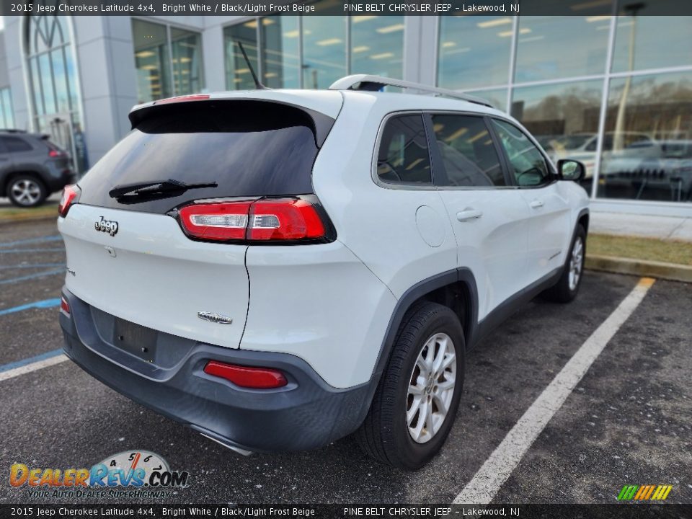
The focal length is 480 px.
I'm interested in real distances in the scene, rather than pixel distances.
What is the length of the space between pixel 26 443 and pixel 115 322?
957 mm

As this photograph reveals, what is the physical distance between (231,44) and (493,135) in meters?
13.9

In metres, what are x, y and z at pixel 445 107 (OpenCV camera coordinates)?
(0.58, -0.88, 2.76)

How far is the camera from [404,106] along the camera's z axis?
2.38 m

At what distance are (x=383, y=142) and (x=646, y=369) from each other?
2550mm

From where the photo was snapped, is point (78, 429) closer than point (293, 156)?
No

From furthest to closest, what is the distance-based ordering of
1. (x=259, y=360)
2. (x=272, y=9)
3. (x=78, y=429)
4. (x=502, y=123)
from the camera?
1. (x=272, y=9)
2. (x=502, y=123)
3. (x=78, y=429)
4. (x=259, y=360)

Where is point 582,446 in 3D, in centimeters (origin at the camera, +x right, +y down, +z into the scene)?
(121, 96, 243)

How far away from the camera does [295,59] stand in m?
13.6

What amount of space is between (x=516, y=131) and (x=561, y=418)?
2136 millimetres

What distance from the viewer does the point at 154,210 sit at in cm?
188

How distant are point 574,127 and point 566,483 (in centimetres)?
954

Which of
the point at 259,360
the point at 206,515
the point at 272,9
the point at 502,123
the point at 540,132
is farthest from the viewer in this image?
the point at 272,9

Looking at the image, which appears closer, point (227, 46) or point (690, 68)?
point (690, 68)

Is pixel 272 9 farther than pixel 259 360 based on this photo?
Yes

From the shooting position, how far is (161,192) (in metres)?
1.91

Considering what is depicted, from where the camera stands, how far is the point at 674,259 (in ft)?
18.6

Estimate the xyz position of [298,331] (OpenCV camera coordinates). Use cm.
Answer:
(-17, 26, 170)

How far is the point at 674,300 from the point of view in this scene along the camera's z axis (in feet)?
15.4

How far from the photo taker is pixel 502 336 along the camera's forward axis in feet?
12.8

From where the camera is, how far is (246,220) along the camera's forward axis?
66.3 inches

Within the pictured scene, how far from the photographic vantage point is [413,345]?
6.71ft

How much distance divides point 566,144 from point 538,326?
24.7 ft
